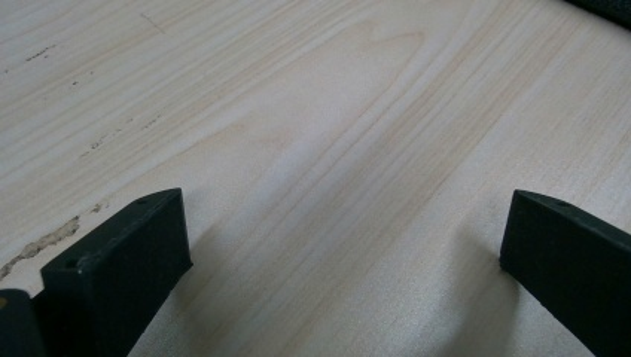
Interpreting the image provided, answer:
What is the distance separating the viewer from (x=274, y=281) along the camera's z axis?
9.6cm

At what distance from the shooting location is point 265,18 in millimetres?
147

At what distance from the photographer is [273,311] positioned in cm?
9.2

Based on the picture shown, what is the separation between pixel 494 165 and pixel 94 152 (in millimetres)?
143

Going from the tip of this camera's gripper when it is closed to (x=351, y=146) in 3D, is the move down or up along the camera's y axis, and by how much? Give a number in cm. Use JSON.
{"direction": "up", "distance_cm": 1.9}

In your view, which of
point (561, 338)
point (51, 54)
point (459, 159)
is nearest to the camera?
point (561, 338)

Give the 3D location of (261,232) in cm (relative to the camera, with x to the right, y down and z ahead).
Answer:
(-1.7, 1.7, 10.2)

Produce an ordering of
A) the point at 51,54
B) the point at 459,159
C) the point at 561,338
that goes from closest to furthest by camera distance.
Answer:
the point at 561,338
the point at 459,159
the point at 51,54

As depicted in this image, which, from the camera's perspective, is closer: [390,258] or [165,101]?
[390,258]

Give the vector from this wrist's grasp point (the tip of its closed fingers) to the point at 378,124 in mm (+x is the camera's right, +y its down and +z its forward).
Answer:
(14, -28, 7)

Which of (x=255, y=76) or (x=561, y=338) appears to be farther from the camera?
(x=255, y=76)

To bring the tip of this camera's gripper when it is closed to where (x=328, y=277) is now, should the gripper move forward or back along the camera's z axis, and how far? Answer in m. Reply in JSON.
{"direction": "back", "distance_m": 0.017}

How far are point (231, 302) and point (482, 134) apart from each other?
104 millimetres

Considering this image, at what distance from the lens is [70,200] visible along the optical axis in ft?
0.352

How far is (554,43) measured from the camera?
5.49 inches

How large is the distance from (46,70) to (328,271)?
0.463 feet

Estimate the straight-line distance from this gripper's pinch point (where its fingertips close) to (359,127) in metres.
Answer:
0.028

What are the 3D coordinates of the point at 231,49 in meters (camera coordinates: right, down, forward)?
(-0.036, -0.055, 0.138)

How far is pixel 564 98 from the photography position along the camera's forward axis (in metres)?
0.126

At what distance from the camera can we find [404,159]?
0.374 ft

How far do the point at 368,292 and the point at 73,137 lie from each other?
0.118m

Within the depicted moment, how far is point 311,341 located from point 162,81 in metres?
0.112

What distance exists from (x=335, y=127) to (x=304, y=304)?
63mm

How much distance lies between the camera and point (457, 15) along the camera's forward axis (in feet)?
0.486

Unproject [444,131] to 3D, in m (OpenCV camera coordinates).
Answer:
(0.048, -0.017, 0.119)

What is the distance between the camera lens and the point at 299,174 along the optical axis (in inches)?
4.39
